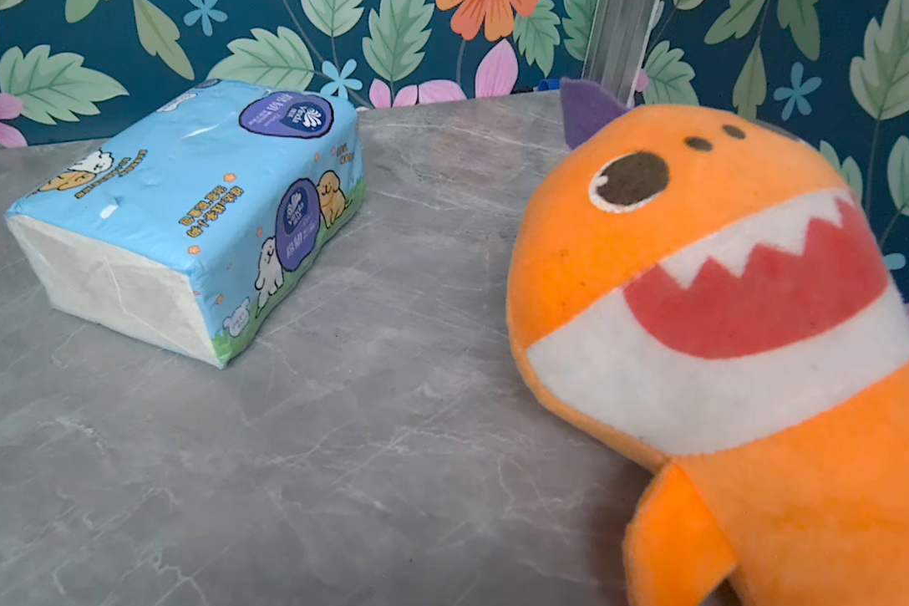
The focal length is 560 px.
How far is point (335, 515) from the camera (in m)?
0.20
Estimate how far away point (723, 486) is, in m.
0.16
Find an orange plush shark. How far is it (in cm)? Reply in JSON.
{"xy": [712, 331], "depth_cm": 15.2}
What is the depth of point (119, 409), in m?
0.23
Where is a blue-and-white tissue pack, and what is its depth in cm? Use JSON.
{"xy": [182, 226], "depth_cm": 21.3}
